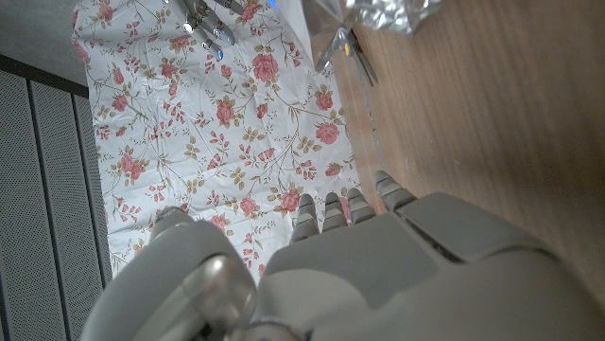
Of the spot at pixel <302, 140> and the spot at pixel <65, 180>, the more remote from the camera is the spot at pixel <65, 180>.
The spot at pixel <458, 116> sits 0.130m from the camera.
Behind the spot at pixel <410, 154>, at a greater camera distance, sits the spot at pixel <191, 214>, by 0.457m.
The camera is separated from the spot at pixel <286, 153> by 0.632m.
